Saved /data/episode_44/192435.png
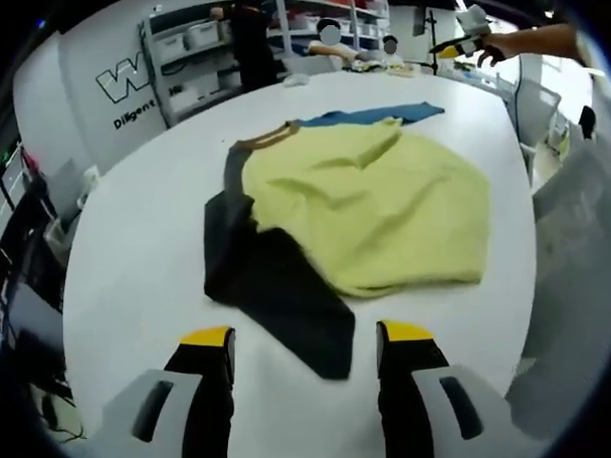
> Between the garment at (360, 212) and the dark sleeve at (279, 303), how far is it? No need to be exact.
116 millimeters
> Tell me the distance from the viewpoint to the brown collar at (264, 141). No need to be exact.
372 millimeters
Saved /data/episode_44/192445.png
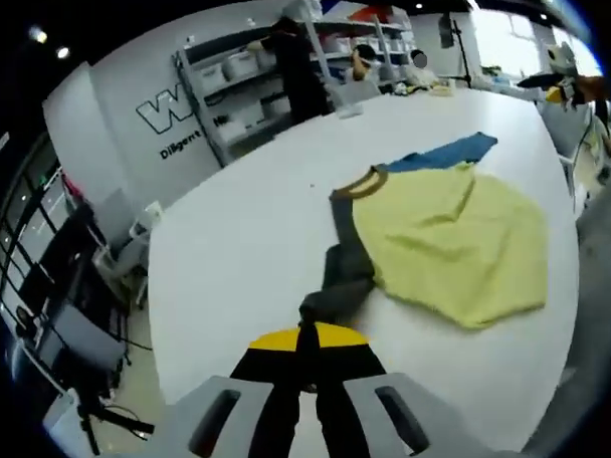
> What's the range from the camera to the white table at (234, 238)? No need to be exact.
448 millimeters
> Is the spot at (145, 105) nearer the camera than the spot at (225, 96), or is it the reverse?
the spot at (145, 105)
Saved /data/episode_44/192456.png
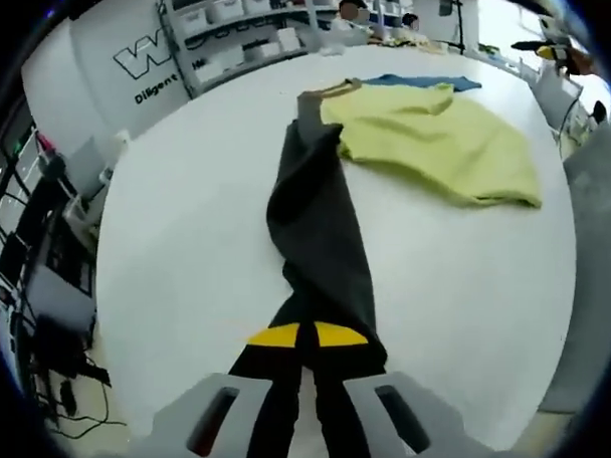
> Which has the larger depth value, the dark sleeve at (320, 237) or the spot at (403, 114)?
the spot at (403, 114)
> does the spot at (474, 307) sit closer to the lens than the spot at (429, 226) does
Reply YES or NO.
YES
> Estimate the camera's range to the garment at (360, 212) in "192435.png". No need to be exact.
206 millimeters
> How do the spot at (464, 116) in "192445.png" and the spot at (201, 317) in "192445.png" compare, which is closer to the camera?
the spot at (201, 317) in "192445.png"
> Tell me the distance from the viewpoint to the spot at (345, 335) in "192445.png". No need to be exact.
92 millimeters
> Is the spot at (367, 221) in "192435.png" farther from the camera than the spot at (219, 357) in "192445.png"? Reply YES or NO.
NO
